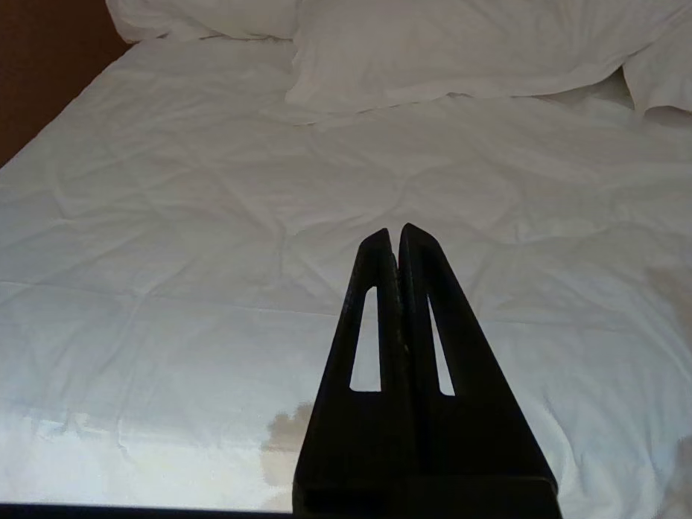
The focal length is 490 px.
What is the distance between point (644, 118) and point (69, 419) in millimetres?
948

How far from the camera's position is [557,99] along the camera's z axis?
880mm

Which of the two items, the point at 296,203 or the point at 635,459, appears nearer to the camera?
the point at 635,459

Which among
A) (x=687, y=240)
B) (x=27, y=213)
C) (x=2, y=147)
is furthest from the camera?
(x=2, y=147)

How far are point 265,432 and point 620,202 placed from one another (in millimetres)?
562

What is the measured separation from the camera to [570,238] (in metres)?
0.62

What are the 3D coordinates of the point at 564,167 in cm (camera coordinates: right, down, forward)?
(33.5, -14.1, 73.6)

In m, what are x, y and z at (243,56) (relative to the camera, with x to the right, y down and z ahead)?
(-0.223, -0.442, 1.064)

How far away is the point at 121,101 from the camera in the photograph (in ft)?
3.06

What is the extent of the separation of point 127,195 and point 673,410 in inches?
28.61

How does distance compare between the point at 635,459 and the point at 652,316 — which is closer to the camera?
the point at 635,459

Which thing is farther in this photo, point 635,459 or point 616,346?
point 616,346

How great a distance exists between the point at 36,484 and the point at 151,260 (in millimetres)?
276

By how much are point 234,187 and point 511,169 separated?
420mm

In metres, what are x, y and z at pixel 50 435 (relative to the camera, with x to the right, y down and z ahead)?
(-0.304, 0.181, 0.498)

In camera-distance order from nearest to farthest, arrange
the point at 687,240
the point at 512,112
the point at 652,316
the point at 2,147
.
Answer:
1. the point at 652,316
2. the point at 687,240
3. the point at 512,112
4. the point at 2,147

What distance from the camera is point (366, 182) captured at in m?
0.73

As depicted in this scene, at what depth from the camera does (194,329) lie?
1.778 feet

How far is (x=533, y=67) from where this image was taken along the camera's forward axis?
86.9 cm

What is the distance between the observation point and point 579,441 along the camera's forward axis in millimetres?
450

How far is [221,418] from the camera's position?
1.567 feet

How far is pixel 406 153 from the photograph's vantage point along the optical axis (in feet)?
2.58

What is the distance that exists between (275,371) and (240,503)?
0.436 feet
